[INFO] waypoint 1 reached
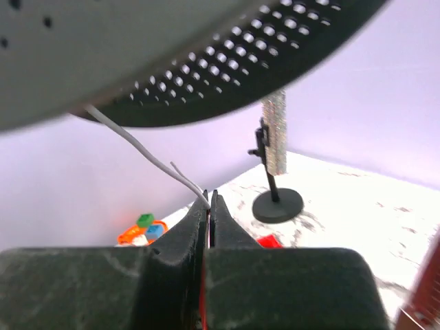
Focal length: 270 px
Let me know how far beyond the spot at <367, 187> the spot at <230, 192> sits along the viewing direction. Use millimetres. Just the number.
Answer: 148
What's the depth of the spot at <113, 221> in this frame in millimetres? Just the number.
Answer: 674
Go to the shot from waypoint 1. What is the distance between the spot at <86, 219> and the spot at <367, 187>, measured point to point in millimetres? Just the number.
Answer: 650
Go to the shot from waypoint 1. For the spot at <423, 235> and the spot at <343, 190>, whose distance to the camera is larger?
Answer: spot at <343, 190>
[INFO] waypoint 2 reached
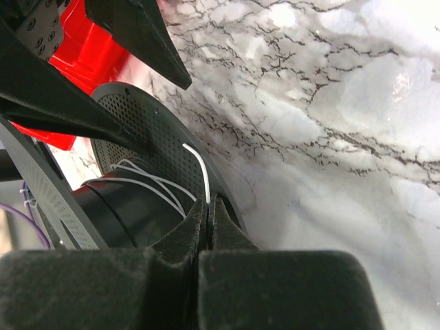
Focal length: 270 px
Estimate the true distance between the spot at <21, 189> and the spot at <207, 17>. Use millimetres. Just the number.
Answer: 629
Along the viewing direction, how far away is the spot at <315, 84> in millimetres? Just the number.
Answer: 165
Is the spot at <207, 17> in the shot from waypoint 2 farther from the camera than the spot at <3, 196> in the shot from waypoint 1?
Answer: no
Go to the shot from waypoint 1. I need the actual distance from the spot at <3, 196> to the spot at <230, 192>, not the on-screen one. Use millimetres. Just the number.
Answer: 509
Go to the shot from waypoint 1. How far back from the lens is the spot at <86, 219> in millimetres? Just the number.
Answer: 642
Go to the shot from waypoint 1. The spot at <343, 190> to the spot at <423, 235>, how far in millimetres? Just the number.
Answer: 184
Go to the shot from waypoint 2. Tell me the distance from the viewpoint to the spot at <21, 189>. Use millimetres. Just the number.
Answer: 617
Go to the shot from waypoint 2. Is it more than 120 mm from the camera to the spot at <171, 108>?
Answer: yes
